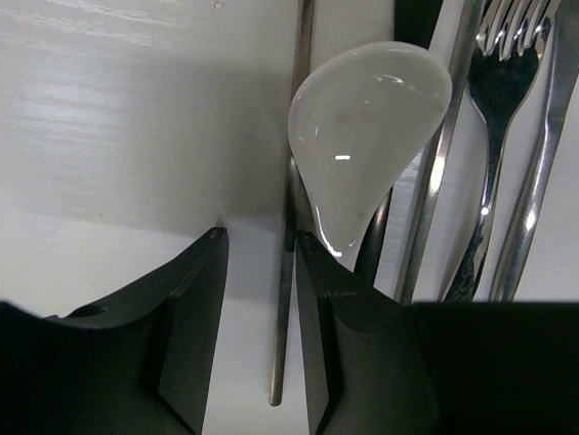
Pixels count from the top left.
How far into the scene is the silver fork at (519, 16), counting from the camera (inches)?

4.4 inches or so.

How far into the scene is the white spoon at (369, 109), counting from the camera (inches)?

4.4 inches or so.

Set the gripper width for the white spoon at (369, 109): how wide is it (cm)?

About 4.0 centimeters.

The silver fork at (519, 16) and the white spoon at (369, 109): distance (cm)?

Best guess: 5.0 centimeters.

